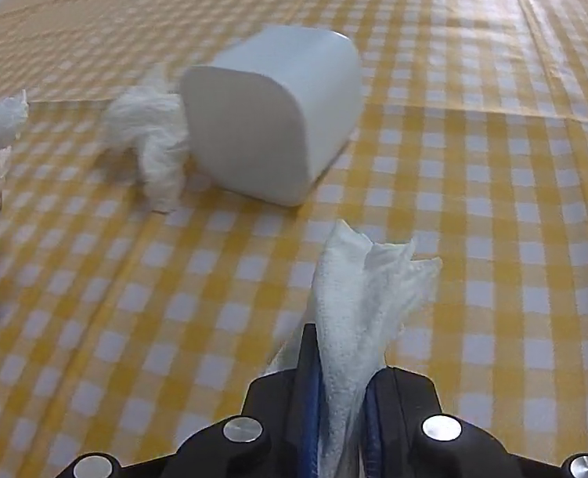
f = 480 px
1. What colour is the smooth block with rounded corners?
white
2. Along the viewing direction, how far away is the crumpled white plastic wad near (149,141) (centimetres)? Round it.
Roughly 22 centimetres from the viewpoint.
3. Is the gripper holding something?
Yes, it is holding something crumpled and thin.
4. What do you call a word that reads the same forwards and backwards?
a palindrome
5. What's the distance from my viewpoint to the white paper towel near (364,305) (centimetres)? Round it.
It's 12 centimetres away.
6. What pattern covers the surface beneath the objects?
a checked gingham pattern
7. What is the direct line distance between the crumpled white plastic wad near (149,141) and the spot at pixel (183,436) (centimetres)? Round it.
Around 14 centimetres, point to point.
8. What's the straight distance from the spot near (274,114) over to the white paper towel near (364,305) (centimetres)? Round it.
I'd say 10 centimetres.
